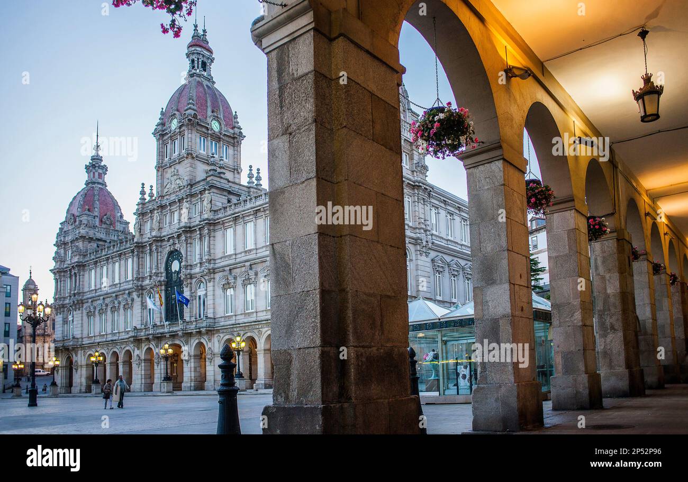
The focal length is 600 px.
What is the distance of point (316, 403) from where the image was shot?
488 cm

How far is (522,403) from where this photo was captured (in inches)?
338

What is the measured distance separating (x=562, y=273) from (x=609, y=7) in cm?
511

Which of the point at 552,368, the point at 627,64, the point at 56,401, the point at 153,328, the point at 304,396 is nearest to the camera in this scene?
the point at 304,396

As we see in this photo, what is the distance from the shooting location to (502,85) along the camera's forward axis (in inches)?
377

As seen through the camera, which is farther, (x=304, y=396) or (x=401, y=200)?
(x=401, y=200)

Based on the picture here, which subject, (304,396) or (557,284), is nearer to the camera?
(304,396)

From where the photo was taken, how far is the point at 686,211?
23875mm

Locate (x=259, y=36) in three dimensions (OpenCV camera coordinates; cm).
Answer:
(-84, -205, 599)

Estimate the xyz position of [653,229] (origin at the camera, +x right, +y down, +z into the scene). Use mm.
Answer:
(11484, -431, 22219)

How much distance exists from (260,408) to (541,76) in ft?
45.7

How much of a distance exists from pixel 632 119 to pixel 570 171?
12.3ft

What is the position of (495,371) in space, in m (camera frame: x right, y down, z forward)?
(2.21, 1.90, 8.76)

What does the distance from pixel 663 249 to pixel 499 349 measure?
57.0ft

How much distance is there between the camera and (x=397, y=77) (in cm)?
640

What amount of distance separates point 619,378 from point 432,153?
9.77 metres

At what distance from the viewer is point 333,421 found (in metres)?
4.84

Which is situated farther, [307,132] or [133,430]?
[133,430]

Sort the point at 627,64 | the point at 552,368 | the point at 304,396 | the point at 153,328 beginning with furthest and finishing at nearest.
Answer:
the point at 153,328 → the point at 552,368 → the point at 627,64 → the point at 304,396

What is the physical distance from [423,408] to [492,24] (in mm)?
12074

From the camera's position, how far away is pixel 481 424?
8555 millimetres

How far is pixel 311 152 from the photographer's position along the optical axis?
5.31 m

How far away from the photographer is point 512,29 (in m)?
10.2
